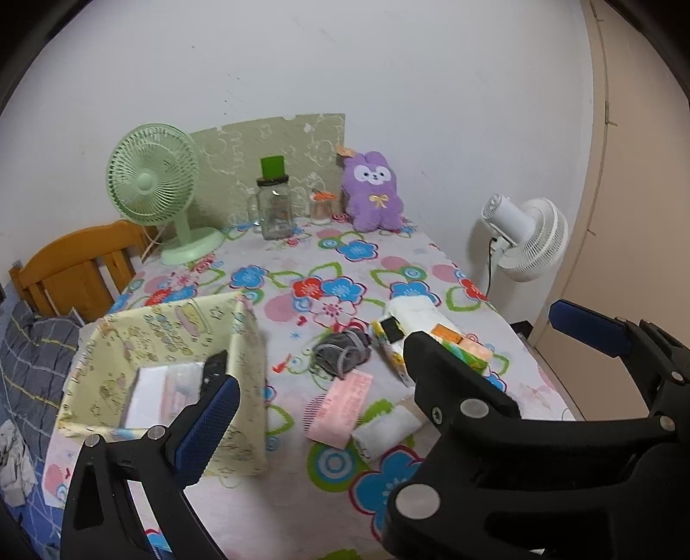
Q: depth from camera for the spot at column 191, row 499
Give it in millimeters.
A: 159 mm.
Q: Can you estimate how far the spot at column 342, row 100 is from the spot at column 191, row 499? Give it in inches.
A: 30.8 in.
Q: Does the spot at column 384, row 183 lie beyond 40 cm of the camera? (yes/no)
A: Yes.
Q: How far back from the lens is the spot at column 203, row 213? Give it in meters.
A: 0.619 m.
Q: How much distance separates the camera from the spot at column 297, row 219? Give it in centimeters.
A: 67.5 cm.
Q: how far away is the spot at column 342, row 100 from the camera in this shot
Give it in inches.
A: 20.5 in.
